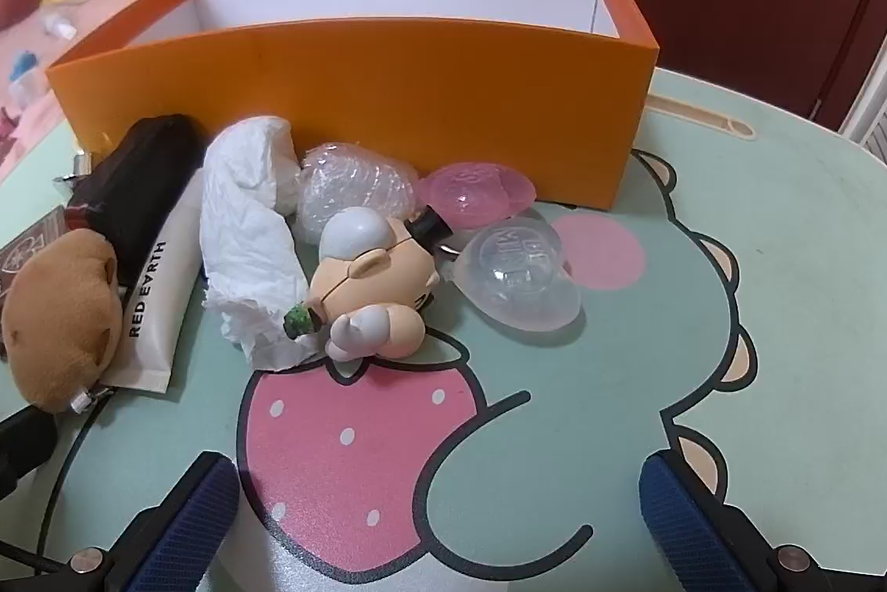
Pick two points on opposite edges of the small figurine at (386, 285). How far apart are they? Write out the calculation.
Real size ≈ 2.9 cm
Edges: (317, 267), (426, 296)
Size in pixels = sqrt((426 - 317)^2 + (296 - 267)^2) = 113 px
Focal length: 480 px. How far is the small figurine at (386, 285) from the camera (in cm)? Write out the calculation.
Distance from the camera = focal length * real size / size in pixels = 480 * 2.9 / 113 = 12.3 cm
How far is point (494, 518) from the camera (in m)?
0.109
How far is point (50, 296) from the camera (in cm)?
10.6
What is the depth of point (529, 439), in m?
0.121
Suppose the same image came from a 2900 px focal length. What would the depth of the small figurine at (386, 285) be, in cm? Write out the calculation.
Distance from the camera = focal length * real size / size in pixels = 2900 * 2.9 / 113 = 74.4 cm
